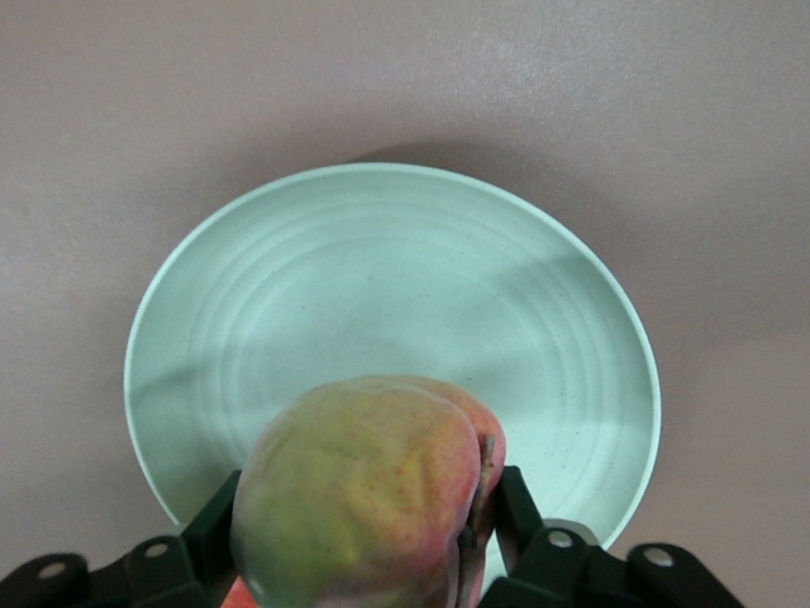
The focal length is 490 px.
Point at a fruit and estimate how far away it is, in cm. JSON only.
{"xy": [363, 481], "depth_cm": 11.2}
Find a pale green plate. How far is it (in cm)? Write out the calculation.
Location: (344, 271)
Edge pixels: (131, 335), (654, 363)
Size in pixels = sqrt((654 - 131)^2 + (363 - 335)^2) = 524 px
Physical size ≈ 20.9 cm
Distance = focal length * physical size / size in pixels = 490 * 20.9 / 524 = 19.5 cm
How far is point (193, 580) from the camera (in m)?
0.10
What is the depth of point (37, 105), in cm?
19.8
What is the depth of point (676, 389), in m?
0.22
